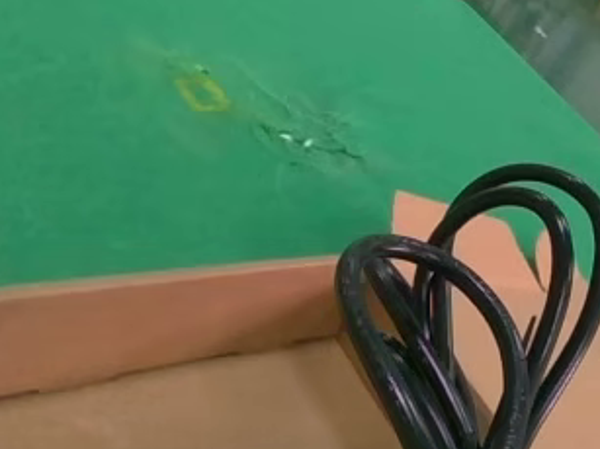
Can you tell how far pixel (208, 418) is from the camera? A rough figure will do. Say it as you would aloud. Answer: thirty-three centimetres
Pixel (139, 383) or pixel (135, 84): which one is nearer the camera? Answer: pixel (139, 383)
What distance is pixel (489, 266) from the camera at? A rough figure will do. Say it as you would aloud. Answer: forty-five centimetres
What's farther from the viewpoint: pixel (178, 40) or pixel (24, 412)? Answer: pixel (178, 40)
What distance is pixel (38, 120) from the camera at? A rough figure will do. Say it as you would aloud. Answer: forty-four centimetres
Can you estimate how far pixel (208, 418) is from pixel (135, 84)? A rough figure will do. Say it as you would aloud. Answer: twenty-five centimetres
